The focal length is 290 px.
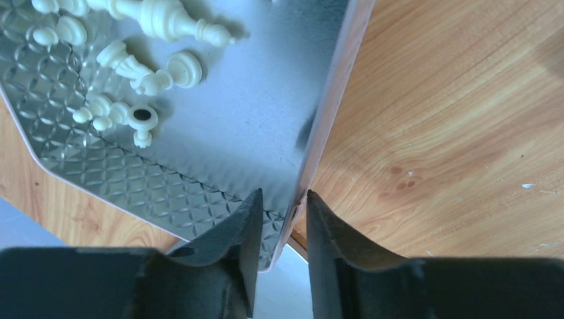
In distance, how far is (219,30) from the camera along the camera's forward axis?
0.135 metres

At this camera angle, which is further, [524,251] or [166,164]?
[166,164]

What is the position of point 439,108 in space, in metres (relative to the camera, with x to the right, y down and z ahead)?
(0.068, -0.024, 0.128)

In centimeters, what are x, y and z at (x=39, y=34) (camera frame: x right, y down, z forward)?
(-13.3, -6.9, 15.3)

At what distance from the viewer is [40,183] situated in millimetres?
315

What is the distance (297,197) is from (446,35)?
9.3cm

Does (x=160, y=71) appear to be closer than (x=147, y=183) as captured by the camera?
Yes

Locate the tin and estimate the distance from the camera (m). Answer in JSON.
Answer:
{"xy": [253, 119], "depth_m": 0.162}

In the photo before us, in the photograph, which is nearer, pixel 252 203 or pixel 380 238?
pixel 252 203

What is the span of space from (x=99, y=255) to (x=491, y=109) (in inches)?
5.67

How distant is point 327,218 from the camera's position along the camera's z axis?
103 mm

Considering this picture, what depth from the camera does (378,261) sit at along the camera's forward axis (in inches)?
2.55

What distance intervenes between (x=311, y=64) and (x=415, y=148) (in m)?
0.066

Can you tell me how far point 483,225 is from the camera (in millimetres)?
153

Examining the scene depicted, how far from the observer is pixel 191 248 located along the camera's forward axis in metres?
0.075

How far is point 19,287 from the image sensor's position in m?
0.032

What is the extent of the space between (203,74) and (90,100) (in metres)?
0.094

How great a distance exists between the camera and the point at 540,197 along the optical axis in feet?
0.441
